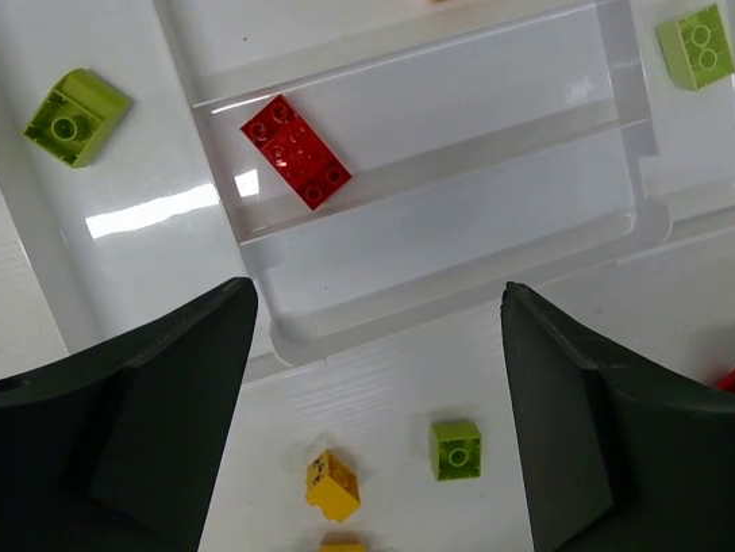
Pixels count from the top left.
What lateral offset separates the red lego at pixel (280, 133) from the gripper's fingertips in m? 0.061 m left
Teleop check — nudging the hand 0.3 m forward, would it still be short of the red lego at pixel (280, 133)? No
